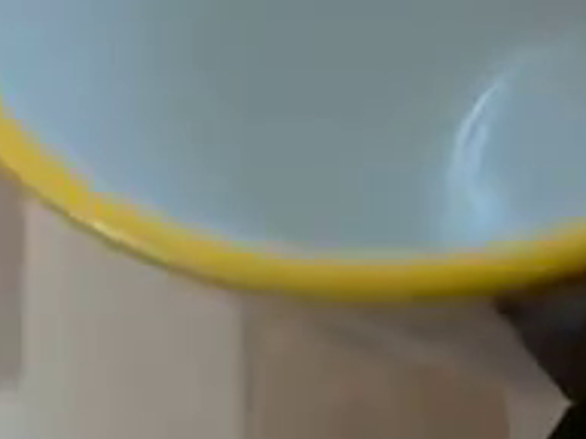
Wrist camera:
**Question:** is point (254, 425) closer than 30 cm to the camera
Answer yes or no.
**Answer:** Yes

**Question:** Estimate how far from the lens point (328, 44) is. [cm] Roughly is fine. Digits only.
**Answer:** 12

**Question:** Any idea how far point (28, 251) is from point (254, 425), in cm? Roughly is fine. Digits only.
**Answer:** 7

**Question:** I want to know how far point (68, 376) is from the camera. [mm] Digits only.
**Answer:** 202

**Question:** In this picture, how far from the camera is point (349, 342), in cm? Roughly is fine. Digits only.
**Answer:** 18

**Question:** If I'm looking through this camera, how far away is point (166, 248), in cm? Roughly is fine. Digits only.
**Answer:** 7

